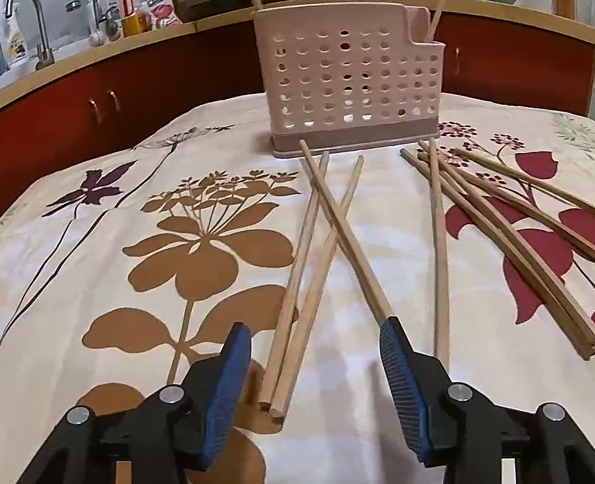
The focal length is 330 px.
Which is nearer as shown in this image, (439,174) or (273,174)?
(439,174)

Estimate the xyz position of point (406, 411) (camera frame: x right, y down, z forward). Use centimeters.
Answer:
(2.9, 4.6, 7.8)

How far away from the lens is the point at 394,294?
168mm

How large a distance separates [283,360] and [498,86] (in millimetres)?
748

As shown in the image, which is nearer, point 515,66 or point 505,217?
point 505,217

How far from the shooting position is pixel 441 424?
6.4cm

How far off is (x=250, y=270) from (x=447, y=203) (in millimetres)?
150

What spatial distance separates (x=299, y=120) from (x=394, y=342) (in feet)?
0.81

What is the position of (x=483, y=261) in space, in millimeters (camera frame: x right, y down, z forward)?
(111, 11, 176)

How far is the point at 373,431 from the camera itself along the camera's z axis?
11.4cm

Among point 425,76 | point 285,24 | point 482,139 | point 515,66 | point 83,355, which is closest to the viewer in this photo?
point 83,355

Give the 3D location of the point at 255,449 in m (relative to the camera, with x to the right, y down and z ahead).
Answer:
(-0.018, 0.083, 0.114)

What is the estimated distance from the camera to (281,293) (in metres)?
0.18

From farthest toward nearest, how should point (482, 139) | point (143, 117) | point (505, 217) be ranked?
point (143, 117) → point (482, 139) → point (505, 217)

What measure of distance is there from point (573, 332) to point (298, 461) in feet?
0.49

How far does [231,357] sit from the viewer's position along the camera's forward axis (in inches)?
3.73

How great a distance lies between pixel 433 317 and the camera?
15.3cm

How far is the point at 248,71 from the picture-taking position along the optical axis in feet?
2.87

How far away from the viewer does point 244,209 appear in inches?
9.94

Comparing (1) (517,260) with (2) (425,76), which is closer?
(1) (517,260)

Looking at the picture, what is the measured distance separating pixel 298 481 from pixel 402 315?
0.09 m

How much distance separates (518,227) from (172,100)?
946mm

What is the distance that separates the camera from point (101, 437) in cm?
5.9
